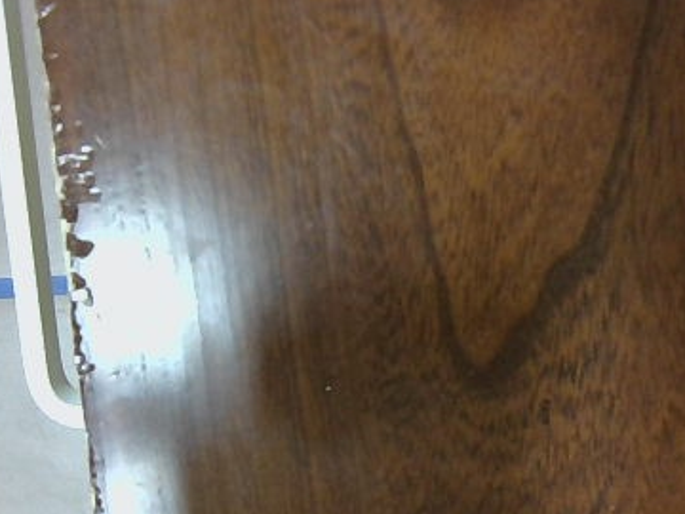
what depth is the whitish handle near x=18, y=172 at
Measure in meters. about 0.30 m
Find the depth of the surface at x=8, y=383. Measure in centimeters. about 43 cm
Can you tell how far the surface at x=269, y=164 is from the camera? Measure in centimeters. about 22 cm
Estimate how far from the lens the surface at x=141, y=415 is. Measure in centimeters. about 23 cm
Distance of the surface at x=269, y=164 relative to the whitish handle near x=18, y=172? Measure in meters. about 0.12 m
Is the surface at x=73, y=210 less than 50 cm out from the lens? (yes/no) yes
